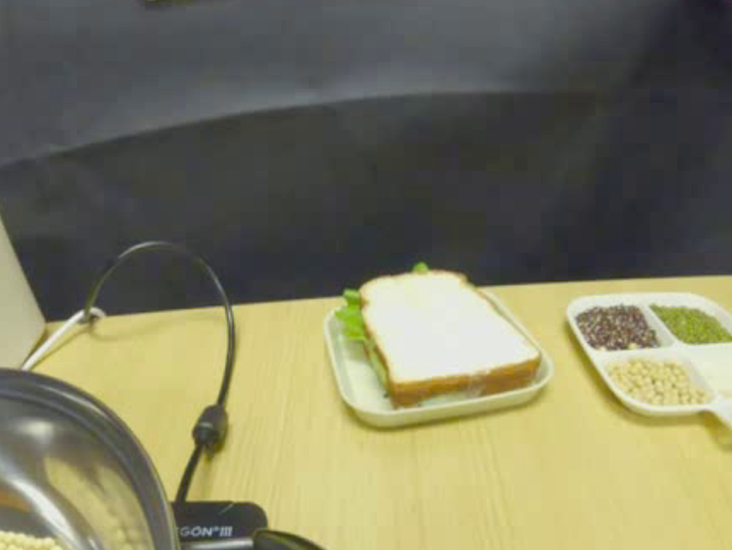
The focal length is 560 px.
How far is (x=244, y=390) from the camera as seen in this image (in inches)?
15.45

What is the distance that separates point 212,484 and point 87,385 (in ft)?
0.577

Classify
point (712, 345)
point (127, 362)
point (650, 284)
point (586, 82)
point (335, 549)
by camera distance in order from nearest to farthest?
point (335, 549)
point (712, 345)
point (127, 362)
point (650, 284)
point (586, 82)

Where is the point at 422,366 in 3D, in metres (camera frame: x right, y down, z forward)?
(0.038, 0.066, 0.352)

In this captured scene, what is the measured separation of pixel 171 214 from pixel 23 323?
22.5 centimetres

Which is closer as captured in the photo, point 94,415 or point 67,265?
point 94,415

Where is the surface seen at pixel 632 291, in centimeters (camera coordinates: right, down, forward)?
(26.4, 0.7, 49.8)

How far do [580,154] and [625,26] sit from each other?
0.200 m

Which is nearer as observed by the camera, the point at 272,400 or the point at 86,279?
the point at 272,400

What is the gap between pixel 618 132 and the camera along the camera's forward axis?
59.3cm

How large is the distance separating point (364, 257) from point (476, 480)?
0.383 metres

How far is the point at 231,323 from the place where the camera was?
466 mm

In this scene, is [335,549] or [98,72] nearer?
[335,549]

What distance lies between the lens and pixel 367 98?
57.3 cm

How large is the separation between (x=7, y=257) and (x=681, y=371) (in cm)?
57.9

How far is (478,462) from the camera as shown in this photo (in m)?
0.310

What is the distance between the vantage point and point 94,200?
1.893ft

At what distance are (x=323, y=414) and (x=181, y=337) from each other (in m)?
0.181

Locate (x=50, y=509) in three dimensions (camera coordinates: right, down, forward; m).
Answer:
(-0.128, 0.108, 0.180)

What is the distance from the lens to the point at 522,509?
27.2 centimetres

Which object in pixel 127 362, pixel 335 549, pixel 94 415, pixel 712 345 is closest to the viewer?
pixel 94 415

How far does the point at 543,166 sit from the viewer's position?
1.996ft

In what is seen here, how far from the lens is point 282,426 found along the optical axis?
351mm
